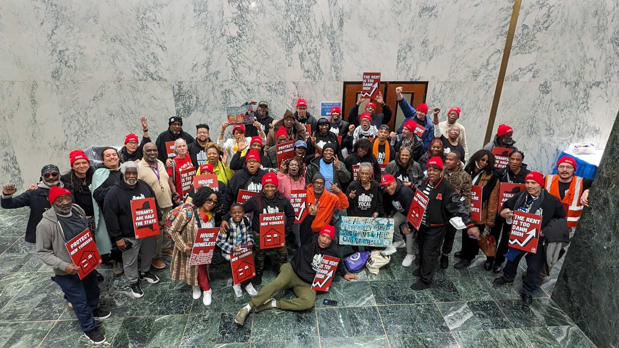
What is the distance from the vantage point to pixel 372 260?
6086 millimetres

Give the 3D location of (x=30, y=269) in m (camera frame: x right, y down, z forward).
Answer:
(-5.29, 1.81, 6.10)

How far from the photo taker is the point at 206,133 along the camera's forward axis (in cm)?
673

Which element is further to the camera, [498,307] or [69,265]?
[498,307]

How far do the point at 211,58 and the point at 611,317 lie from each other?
9685 millimetres

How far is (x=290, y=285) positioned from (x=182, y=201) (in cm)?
267

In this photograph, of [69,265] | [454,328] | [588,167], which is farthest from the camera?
[588,167]

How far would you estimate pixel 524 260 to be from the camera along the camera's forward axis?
6.48 m

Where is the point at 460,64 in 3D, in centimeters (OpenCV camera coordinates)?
(446, -322, 948)

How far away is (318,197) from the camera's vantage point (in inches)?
229

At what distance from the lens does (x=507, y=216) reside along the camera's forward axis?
5242mm

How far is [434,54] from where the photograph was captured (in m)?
9.35

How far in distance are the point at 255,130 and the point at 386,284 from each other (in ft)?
16.0

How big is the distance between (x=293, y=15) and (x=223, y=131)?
4.03m

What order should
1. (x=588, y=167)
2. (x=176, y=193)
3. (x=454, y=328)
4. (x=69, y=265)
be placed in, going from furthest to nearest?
(x=588, y=167) > (x=176, y=193) > (x=454, y=328) > (x=69, y=265)

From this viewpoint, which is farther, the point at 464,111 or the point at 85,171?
the point at 464,111

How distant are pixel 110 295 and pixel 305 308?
330cm

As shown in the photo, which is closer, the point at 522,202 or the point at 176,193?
the point at 522,202

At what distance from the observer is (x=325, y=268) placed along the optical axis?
5.18 m

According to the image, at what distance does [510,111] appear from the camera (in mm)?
9930

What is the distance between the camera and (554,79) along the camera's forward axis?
9.72 m

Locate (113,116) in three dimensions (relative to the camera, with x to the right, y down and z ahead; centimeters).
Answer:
(-550, -162, 904)

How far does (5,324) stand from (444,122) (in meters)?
9.28
